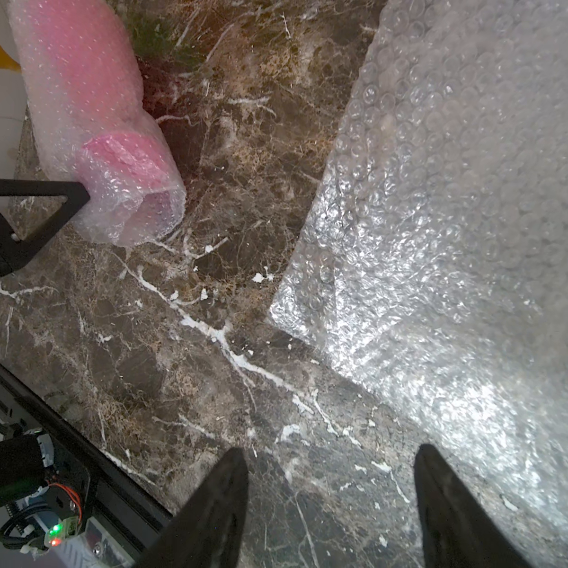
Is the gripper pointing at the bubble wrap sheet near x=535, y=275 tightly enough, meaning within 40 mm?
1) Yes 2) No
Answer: 2) No
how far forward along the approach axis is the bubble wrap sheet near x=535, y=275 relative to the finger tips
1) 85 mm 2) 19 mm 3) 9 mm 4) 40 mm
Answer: 1) 85 mm
